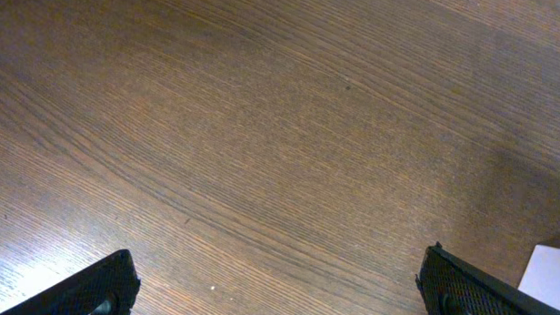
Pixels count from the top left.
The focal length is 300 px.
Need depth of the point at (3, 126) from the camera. 10.6 inches
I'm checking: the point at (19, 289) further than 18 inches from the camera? nope
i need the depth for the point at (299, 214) 9.8 inches
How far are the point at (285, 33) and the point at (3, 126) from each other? 10.8 inches
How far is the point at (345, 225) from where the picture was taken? 9.7 inches
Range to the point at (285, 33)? 10.7 inches
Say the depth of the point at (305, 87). 10.4 inches
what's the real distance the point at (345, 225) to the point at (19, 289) 11.2 inches
